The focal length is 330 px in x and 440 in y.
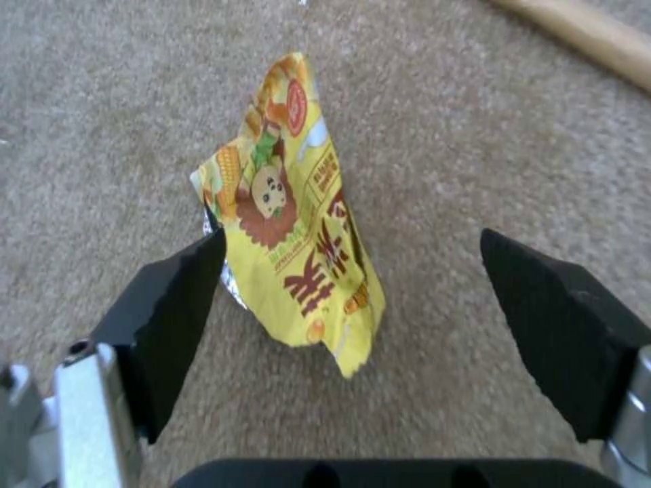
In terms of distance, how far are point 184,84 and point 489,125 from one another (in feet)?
0.499

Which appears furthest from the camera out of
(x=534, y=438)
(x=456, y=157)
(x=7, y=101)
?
(x=7, y=101)

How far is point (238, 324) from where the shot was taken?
13.9cm

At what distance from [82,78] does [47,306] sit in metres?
0.095

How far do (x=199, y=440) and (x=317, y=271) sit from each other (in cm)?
6.9

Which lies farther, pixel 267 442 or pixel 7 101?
pixel 7 101

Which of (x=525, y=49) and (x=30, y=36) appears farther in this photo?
(x=30, y=36)

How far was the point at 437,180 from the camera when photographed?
0.472ft

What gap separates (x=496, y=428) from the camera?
11.9 centimetres

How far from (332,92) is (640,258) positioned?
13.9 cm

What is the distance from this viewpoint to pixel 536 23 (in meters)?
0.162

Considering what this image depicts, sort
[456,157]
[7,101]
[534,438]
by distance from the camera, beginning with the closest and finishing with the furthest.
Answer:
[534,438] < [456,157] < [7,101]

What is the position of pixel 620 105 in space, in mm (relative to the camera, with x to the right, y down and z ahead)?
(130, -46, 143)

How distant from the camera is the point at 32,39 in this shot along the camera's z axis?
0.190 meters

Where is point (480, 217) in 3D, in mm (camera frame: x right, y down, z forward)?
(66, -8, 139)

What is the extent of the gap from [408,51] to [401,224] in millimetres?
69

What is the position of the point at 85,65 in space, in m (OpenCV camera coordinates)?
(-0.134, -0.075, 0.181)

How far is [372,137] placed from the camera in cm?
15.2

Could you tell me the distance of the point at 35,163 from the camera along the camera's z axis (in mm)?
170

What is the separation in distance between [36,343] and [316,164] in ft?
0.460

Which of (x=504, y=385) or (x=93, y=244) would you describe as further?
(x=93, y=244)

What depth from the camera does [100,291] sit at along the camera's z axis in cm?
14.9

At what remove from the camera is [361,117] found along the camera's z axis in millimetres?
155
